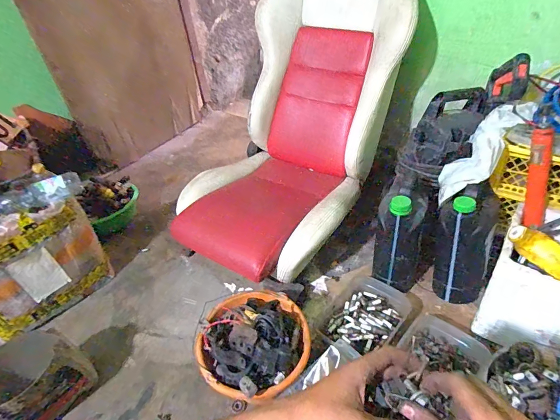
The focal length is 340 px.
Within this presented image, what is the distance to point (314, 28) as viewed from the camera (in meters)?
1.135

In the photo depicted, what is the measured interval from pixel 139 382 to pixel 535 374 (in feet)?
2.921

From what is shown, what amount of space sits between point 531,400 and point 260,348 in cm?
52.6

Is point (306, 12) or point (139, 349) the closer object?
point (139, 349)

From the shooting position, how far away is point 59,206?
2.958 ft

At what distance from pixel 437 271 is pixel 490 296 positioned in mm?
142

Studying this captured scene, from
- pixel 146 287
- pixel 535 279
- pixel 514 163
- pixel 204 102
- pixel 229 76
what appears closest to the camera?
pixel 535 279

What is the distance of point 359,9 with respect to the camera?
104.7 cm

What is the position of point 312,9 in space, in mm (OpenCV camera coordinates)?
(107, -656, 1115)

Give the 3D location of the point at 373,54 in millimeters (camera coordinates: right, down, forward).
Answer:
(280, -466, 1017)

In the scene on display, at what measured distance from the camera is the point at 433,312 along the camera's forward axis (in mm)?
917

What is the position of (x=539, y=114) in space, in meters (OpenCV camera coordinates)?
(0.635, -0.233, 0.831)

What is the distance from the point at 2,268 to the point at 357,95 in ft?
3.598

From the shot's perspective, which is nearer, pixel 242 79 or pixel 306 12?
pixel 306 12

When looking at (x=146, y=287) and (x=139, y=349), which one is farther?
(x=146, y=287)

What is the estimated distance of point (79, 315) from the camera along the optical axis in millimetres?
1027

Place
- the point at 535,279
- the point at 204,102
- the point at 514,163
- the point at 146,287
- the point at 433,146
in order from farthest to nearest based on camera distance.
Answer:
1. the point at 204,102
2. the point at 146,287
3. the point at 433,146
4. the point at 514,163
5. the point at 535,279

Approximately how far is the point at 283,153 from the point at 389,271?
58.3 cm

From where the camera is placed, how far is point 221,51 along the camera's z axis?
2.005 metres

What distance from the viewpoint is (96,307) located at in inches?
41.32

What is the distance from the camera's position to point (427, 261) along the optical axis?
868mm

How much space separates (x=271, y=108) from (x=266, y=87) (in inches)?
2.78

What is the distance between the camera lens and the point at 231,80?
2136 millimetres
